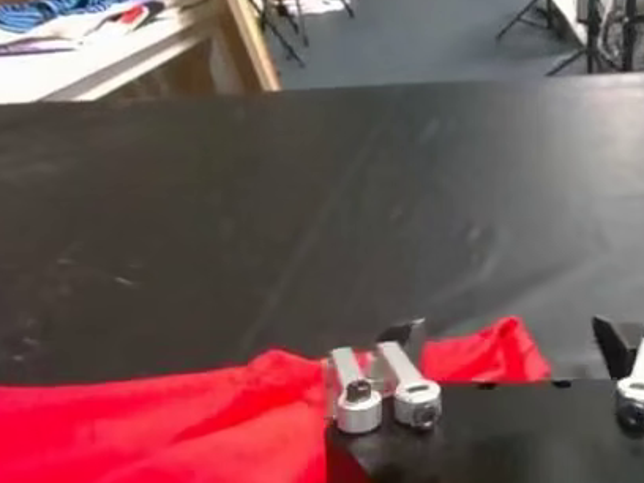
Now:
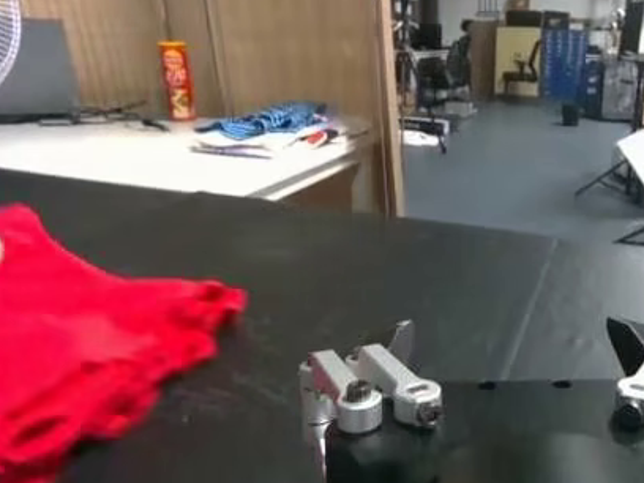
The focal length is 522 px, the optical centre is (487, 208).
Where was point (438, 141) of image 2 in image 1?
[342, 4]
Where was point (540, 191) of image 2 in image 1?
[459, 41]
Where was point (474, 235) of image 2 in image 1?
[300, 100]
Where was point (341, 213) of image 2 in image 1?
[141, 102]
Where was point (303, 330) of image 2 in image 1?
[43, 262]
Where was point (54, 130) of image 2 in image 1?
out of view
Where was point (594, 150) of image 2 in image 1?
out of view
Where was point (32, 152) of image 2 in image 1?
out of view
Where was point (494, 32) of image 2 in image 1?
out of view
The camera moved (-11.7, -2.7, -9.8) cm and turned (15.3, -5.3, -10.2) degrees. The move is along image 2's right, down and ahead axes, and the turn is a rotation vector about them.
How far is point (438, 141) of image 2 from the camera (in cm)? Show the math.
In image 1: (342, 4)
Lens distortion: small
With the camera's turn undone = (342, 4) rotated by (-15.3, 5.3, 10.2) degrees = (424, 138)
Parallax in x = 424 - 438 = -14 px
Pixels from centre = 424 - 487 = -63 px
Depth = (focal length * move right - pixels from centre * move ahead) / parallax = (522 * (-11.7) - (-63) * (-9.8)) / (-14) = (-6107.4 - 617.4) / (-14) = -6724.8 / (-14) = 480.3 cm
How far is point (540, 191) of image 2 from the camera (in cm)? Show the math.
In image 1: (459, 41)
Lens distortion: small
With the camera's turn undone = (459, 41) rotated by (-15.3, 5.3, 10.2) degrees = (524, 187)
Parallax in x = 524 - 540 = -16 px
Pixels from centre = 524 - 487 = 37 px
Depth = (focal length * move right - pixels from centre * move ahead) / parallax = (522 * (-11.7) - 37 * (-9.8)) / (-16) = (-6107.4 - (-362.6)) / (-16) = -5744.8 / (-16) = 359.1 cm
